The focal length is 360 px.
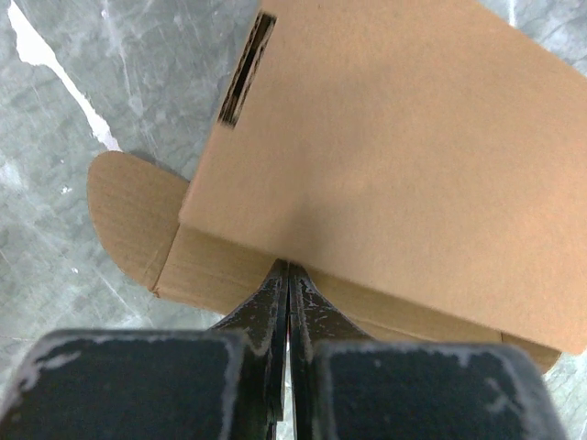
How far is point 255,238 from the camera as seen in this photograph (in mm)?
111

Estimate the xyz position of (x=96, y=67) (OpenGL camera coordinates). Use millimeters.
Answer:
(-75, 59, -136)

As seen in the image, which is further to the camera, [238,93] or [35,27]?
[35,27]

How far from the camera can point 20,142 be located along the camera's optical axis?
0.134m

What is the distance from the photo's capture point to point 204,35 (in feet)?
0.470

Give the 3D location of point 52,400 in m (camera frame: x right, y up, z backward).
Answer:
(-0.020, -0.015, -0.029)

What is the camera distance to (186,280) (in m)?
0.137

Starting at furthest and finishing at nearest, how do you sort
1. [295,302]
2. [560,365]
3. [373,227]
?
[560,365], [373,227], [295,302]

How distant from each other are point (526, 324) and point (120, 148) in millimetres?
175

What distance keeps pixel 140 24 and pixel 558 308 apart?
0.650 ft

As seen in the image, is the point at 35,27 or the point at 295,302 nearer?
the point at 295,302

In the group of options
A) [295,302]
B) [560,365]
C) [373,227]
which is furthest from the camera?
[560,365]

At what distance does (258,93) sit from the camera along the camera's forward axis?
0.338 ft

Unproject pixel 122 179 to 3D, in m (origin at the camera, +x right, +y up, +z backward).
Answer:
(-0.065, 0.016, -0.136)

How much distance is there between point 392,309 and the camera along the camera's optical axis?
15.4 centimetres

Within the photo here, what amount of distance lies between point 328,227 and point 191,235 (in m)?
0.054

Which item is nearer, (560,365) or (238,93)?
(238,93)

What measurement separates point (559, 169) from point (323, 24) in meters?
0.100

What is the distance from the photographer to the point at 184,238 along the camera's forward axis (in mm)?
135

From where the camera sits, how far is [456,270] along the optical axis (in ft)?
0.414

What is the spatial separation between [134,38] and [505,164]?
145 mm

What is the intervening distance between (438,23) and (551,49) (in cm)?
12.1

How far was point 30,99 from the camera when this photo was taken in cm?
13.2
